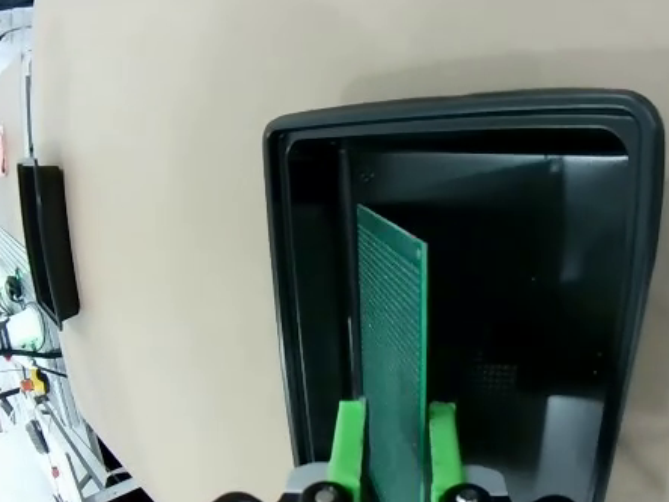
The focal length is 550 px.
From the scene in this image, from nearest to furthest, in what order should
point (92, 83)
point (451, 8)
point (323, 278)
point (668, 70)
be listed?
point (668, 70) → point (451, 8) → point (323, 278) → point (92, 83)

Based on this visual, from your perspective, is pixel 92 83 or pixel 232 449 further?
pixel 92 83

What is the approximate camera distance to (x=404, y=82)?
186mm

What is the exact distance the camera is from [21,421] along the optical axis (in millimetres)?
2264

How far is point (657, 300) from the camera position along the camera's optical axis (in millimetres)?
133

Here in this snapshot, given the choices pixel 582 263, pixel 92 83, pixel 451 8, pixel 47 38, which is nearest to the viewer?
pixel 582 263

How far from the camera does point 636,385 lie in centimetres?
14.0

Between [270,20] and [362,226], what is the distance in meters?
0.111

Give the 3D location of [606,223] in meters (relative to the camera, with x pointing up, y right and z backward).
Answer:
(0.009, 0.076, -0.138)

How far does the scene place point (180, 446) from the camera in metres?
0.416

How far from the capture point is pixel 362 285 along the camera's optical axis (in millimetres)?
208

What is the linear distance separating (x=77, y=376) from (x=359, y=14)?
639 mm

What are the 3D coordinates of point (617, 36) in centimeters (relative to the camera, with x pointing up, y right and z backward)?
(6.1, 7.7, -12.8)

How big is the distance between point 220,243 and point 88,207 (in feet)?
0.819

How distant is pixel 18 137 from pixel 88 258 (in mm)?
1228

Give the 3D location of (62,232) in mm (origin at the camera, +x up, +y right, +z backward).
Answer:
(23, -295, -535)

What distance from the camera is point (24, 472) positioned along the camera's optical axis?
2.663 meters

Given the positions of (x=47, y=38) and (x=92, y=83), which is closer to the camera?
(x=92, y=83)

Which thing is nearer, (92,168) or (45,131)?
(92,168)

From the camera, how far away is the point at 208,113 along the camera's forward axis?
11.29 inches

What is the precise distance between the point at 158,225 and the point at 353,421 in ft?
0.860

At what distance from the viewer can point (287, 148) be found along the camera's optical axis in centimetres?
19.6

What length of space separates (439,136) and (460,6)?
4.7cm
